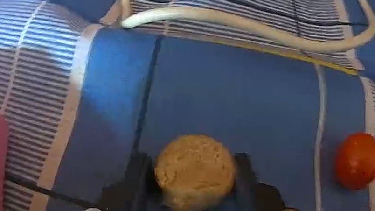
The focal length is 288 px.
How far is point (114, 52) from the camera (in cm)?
14.0
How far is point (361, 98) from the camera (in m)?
0.158
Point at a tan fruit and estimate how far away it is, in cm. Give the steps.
Pixel: (194, 173)
Endpoints: (183, 135), (208, 209)
Apparent size = √((208 - 183)² + (209 - 135)²) = 78 px
Physical size ≈ 3.1 cm
Distance = focal length × physical size / apparent size = 288 × 3.1 / 78 = 11.4 cm
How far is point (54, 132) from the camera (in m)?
0.129
